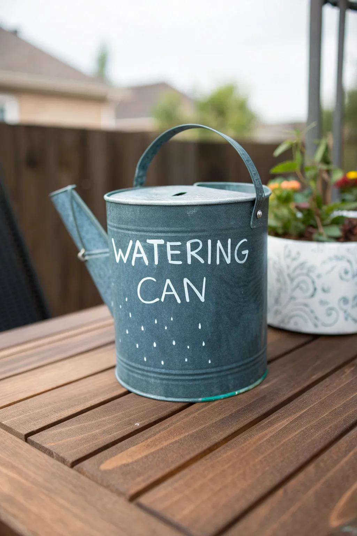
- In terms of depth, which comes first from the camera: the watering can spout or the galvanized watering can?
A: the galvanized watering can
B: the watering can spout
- A
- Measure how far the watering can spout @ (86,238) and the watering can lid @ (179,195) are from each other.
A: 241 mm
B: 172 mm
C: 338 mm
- B
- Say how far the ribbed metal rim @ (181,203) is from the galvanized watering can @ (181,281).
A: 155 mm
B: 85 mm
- B
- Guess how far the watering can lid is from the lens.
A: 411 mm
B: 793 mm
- B
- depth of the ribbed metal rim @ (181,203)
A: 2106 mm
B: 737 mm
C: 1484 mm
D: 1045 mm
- B
